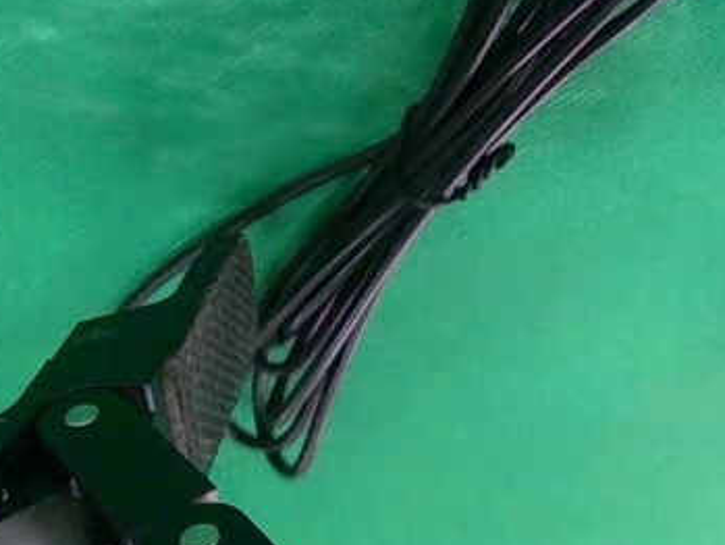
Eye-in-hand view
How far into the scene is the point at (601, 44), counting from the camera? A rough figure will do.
16 centimetres.
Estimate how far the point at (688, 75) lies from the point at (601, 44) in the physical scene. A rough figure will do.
3 centimetres.
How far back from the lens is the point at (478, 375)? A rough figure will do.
21 centimetres.
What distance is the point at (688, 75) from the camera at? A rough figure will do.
17 centimetres.
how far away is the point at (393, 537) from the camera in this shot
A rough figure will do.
23 centimetres.
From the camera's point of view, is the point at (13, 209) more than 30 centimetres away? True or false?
False.
